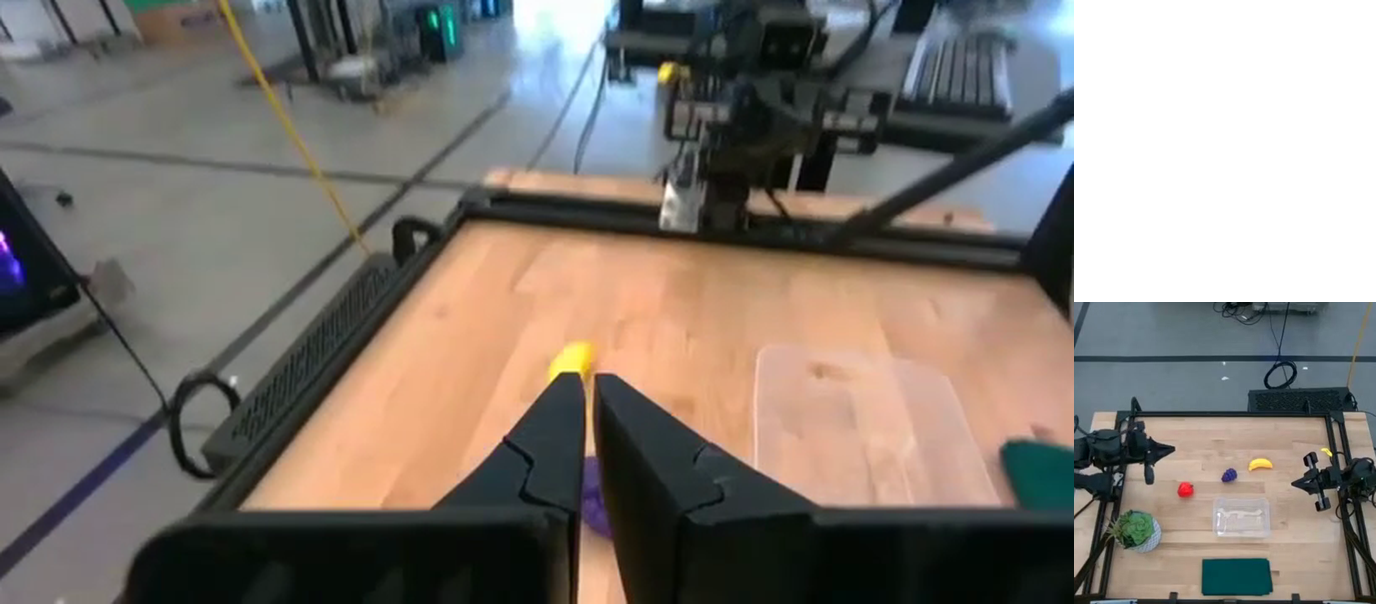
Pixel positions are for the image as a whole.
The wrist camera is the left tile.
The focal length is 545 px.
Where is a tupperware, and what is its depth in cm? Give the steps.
Position in the image: (856, 422)
Edges: (754, 425), (966, 427)
Apparent span = √((966 - 754)² + (427 - 425)²) = 212 px
True span ≈ 18.3 cm
Distance = focal length × true span / apparent span = 545 × 18.3 / 212 = 47.0 cm
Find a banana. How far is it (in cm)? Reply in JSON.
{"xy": [570, 355], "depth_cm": 52.1}
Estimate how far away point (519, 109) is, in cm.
383.9
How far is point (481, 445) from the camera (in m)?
0.48
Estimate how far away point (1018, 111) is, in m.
0.83
